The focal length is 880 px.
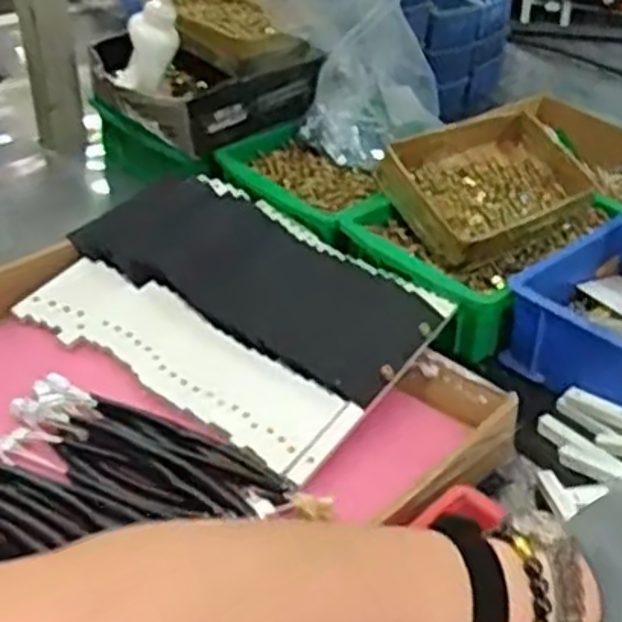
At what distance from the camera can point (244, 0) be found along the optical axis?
1031mm

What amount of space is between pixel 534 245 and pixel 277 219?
253 millimetres

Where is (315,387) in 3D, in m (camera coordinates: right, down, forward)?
(0.005, 0.058, 0.698)

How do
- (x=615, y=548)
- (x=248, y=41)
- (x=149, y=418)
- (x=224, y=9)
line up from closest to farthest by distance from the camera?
(x=615, y=548) → (x=149, y=418) → (x=248, y=41) → (x=224, y=9)

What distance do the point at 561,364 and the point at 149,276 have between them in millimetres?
387

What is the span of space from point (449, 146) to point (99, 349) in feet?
1.283

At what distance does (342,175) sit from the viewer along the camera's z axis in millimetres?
936

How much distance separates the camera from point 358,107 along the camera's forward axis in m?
0.959

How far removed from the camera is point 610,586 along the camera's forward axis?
0.414 m

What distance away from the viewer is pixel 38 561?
1.044 ft

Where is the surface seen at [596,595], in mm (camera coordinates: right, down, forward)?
(134, 133, 407)

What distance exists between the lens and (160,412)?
703 mm

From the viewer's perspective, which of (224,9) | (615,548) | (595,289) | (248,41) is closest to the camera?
(615,548)

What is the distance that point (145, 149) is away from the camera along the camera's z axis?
3.317ft

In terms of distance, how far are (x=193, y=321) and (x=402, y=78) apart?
0.351m

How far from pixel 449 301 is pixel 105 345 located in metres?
0.294

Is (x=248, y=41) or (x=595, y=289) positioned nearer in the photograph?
(x=595, y=289)

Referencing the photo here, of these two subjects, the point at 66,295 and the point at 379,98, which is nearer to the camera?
the point at 66,295

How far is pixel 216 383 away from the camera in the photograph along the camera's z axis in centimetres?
71.8

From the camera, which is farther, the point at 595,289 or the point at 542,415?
the point at 595,289

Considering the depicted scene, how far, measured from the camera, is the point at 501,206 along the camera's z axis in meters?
0.844

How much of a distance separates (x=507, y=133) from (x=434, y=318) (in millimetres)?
280

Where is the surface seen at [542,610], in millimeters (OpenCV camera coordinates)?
(103, 132, 388)
